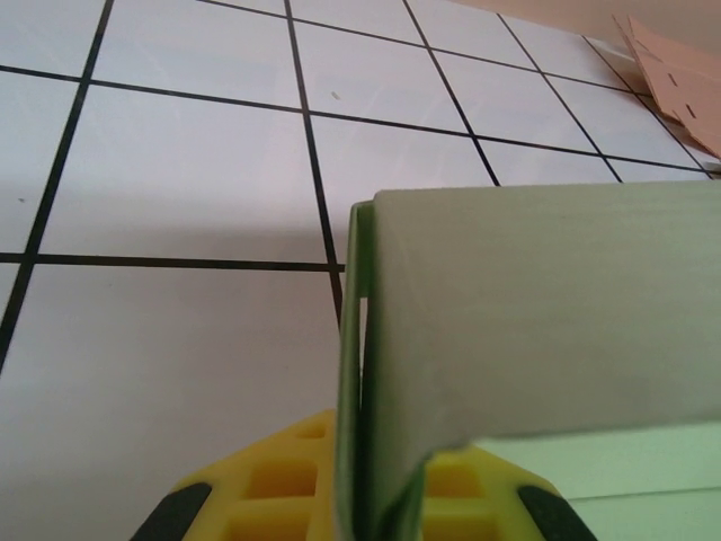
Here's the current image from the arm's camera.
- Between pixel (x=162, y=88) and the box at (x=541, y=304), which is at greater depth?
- pixel (x=162, y=88)
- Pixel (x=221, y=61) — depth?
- 23.4 cm
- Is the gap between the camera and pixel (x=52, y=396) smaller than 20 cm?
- yep
